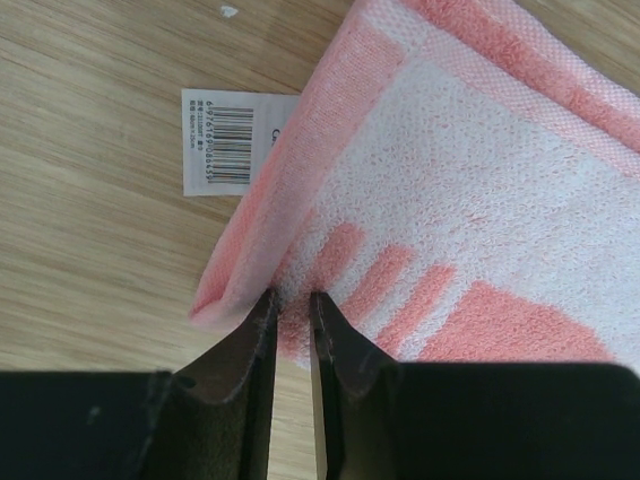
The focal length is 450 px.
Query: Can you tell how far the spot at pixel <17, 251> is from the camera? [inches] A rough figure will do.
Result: 5
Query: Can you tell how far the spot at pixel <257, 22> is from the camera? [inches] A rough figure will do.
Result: 4
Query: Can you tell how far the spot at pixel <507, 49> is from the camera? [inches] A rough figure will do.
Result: 5
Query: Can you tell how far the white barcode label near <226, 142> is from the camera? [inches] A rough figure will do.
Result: 5
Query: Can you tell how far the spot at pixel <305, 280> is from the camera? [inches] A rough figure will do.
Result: 6
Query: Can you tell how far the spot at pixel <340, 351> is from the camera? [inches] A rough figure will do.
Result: 4
